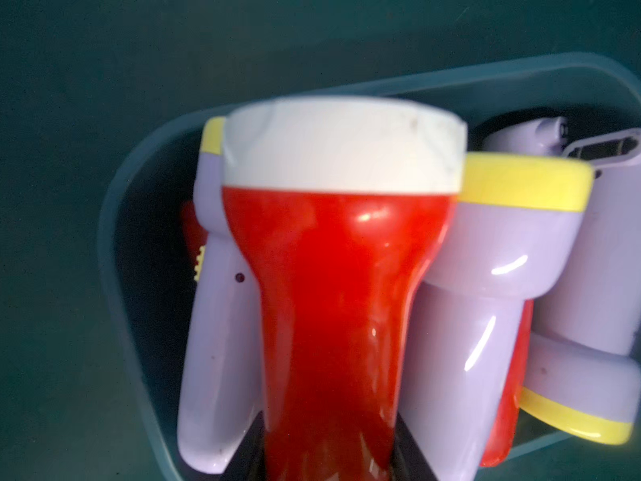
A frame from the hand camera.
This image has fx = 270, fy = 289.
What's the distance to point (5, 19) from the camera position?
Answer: The camera is 5.6 inches from point (5, 19).
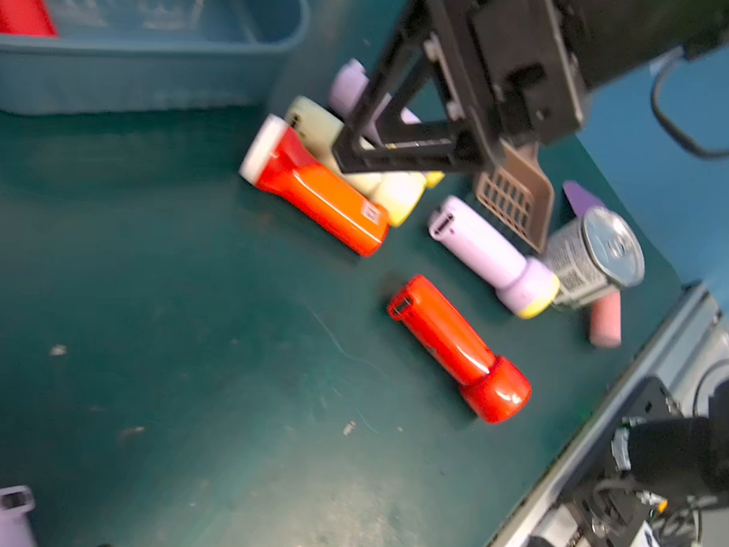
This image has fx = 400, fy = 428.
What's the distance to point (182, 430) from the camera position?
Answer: The camera is 8.7 inches from point (182, 430).
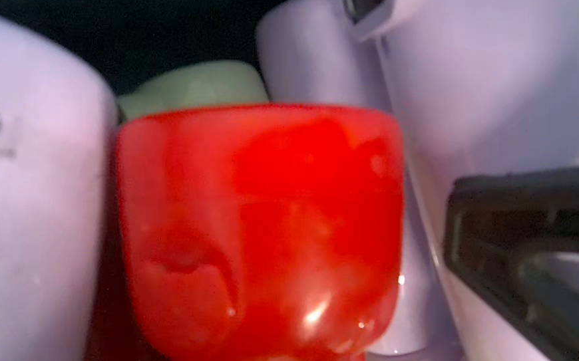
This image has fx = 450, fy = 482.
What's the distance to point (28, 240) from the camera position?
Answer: The camera is 2.4 inches from point (28, 240).
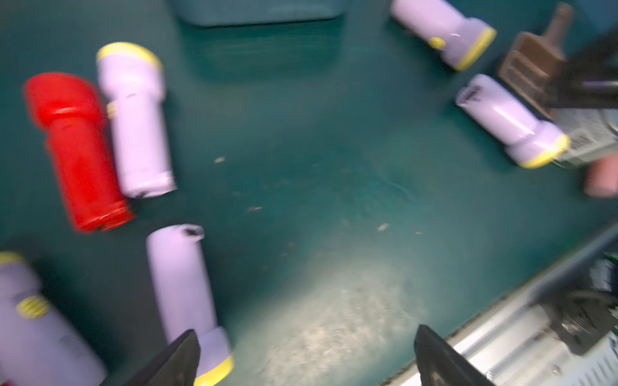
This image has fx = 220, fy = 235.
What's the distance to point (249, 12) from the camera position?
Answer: The camera is 9.0 inches from point (249, 12).
